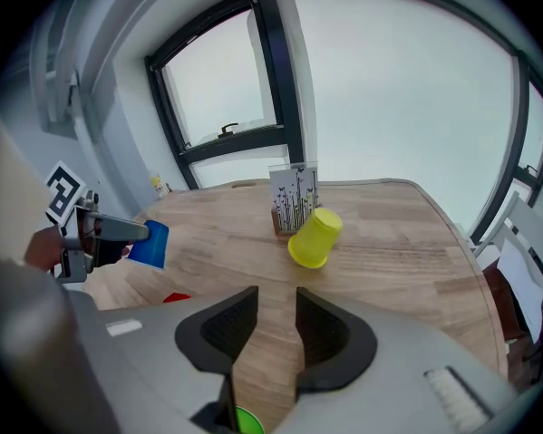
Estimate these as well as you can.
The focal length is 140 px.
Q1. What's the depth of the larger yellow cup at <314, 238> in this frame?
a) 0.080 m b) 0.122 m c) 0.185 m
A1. c)

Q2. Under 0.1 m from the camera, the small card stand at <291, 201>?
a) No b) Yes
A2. a)

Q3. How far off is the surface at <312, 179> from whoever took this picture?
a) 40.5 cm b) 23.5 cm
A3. b)

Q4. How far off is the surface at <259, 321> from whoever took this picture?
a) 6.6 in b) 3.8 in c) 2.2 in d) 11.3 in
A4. a)

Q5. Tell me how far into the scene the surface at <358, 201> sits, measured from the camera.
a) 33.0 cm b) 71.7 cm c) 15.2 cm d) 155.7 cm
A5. a)

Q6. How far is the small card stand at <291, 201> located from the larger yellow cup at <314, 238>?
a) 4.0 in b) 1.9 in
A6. a)

